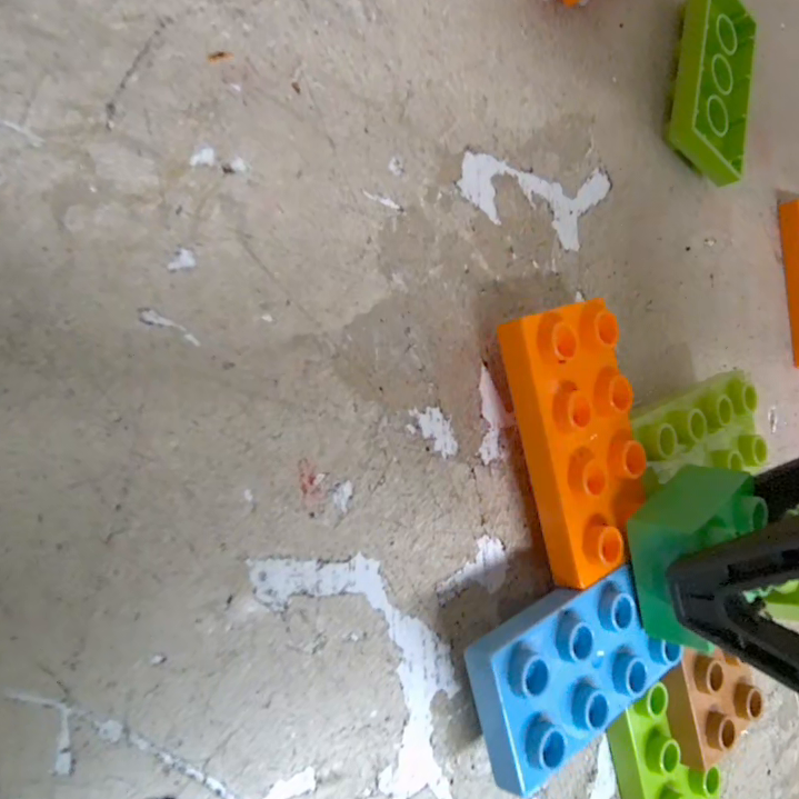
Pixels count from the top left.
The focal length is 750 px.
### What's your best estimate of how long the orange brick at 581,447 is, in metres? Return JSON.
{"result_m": 0.061}

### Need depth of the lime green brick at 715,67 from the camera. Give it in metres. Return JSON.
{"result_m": 0.262}

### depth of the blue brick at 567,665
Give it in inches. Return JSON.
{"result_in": 6.9}

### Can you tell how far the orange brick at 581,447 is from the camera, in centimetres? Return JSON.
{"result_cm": 18.3}

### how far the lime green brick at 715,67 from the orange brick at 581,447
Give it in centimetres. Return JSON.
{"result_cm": 15.5}

